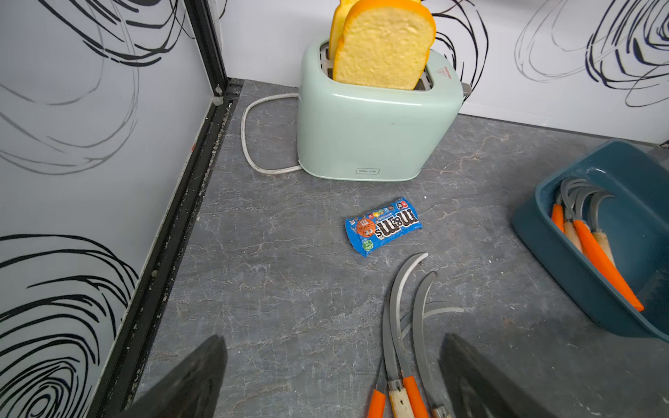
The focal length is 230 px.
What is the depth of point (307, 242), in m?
0.356
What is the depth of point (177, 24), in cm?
38.6
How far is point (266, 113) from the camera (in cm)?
46.9
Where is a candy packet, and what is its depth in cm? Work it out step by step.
Position in the image: (383, 225)
Endpoints: (374, 210), (390, 241)
Size in the image = sqrt((390 - 374)**2 + (241 - 210)**2) = 35 px
Actual size ~ 5.3 cm
Depth = focal length * actual size / size in the image = 230 * 5.3 / 35 = 34.8 cm
